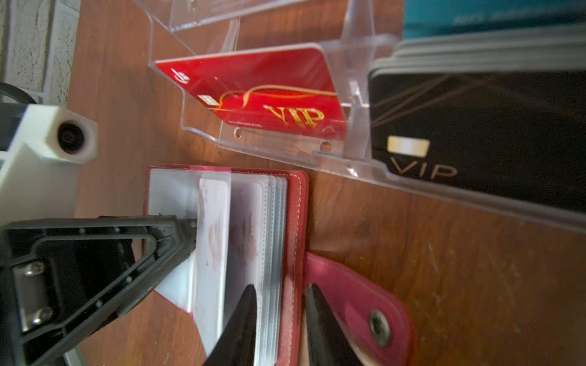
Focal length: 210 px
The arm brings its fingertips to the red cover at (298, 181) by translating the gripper 1.0 cm to the right, 3.8 cm up and 3.5 cm forward.
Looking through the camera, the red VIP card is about 8.2 cm away.
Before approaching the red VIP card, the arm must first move 0.3 cm to the left and 8.0 cm up.
